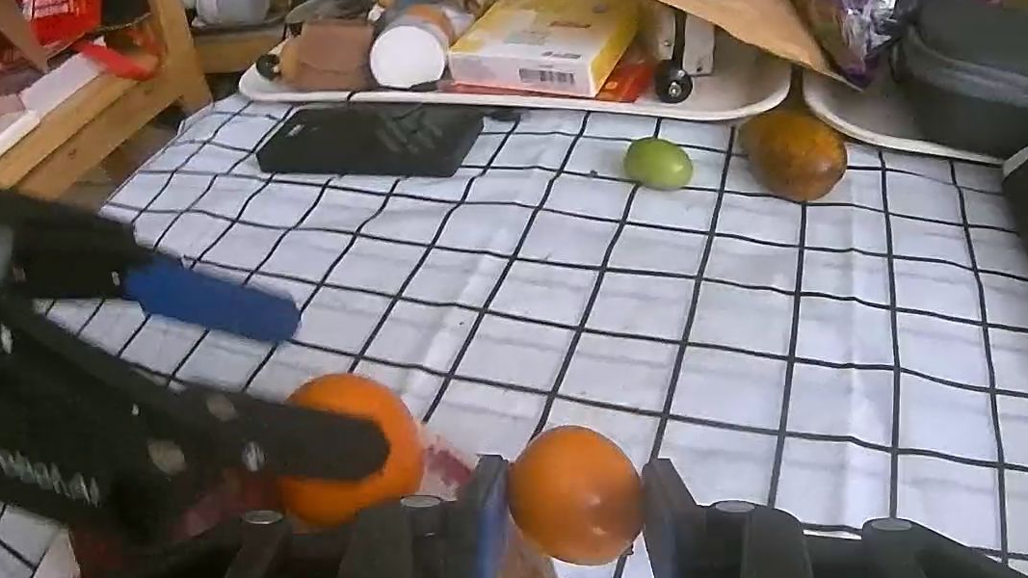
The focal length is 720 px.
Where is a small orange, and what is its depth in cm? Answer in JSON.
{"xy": [576, 497], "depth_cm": 12.9}
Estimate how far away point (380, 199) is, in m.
0.409
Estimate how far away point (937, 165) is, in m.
0.395
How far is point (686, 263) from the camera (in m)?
0.348
